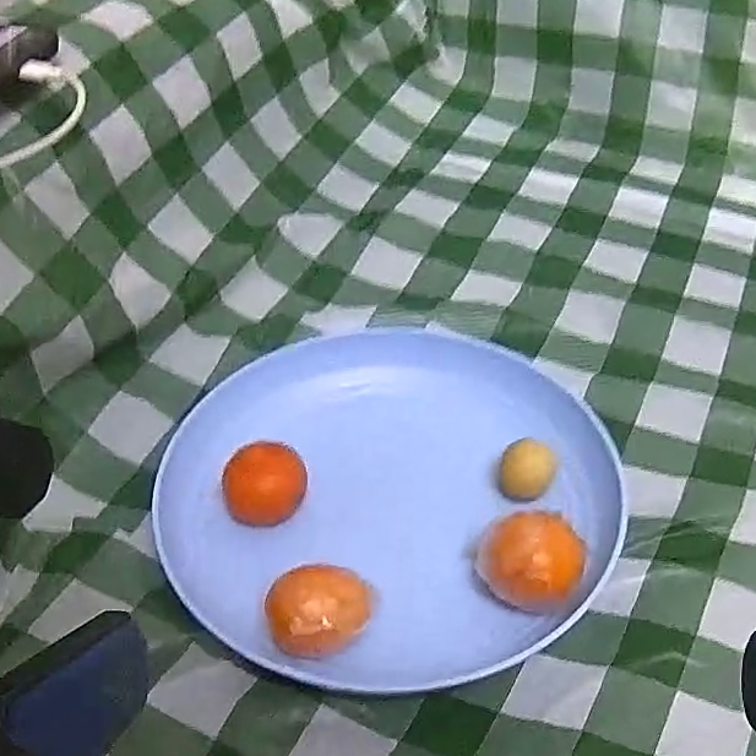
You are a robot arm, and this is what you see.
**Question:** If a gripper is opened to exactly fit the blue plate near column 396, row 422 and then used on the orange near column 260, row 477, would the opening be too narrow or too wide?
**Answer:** too wide

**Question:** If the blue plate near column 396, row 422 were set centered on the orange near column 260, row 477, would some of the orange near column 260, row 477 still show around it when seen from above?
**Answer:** no

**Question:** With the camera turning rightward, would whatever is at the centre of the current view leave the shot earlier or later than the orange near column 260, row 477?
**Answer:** later

